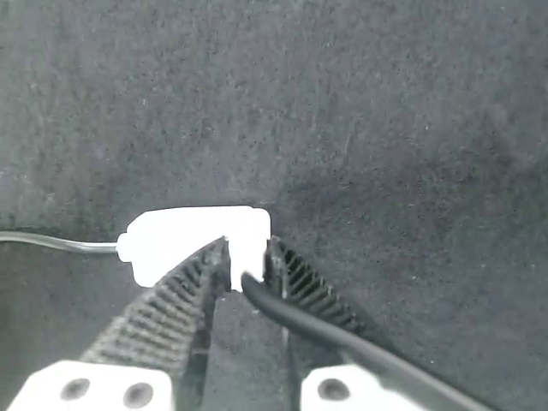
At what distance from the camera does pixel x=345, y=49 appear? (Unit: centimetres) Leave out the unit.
14.2
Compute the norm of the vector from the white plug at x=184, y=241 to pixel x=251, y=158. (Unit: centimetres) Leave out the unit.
4.3
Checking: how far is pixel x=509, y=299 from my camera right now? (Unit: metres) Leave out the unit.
0.161
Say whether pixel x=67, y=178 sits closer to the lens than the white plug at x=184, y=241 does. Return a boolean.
False
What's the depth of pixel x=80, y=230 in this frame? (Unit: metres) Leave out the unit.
0.170
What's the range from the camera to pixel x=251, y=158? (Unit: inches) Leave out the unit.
6.1
